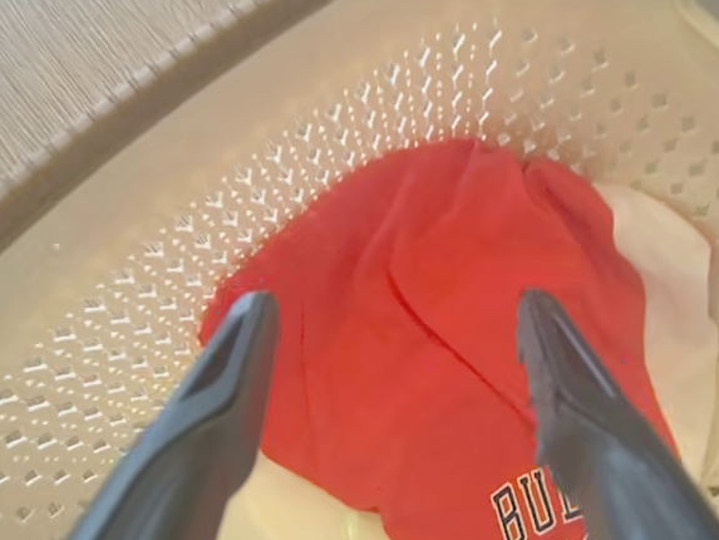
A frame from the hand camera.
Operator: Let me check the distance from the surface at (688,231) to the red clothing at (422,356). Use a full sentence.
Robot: The estimated distance from the red clothing at (422,356) to the surface at (688,231) is 0.110 m.
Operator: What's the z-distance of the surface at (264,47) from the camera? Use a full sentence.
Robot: Relative to the camera, the surface at (264,47) sits at a depth of 0.165 m.
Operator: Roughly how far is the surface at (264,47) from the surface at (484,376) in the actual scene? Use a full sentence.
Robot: As the crow flies, the surface at (264,47) to the surface at (484,376) is 0.142 m.
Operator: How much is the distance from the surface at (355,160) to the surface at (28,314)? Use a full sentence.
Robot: Between the surface at (355,160) and the surface at (28,314), the distance is 0.120 m.
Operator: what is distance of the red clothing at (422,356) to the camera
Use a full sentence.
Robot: Looking through the camera, the red clothing at (422,356) is about 0.241 m away.
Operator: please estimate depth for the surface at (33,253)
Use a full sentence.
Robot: The depth at the surface at (33,253) is 0.166 m.
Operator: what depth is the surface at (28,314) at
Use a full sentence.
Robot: Relative to the camera, the surface at (28,314) sits at a depth of 0.180 m.
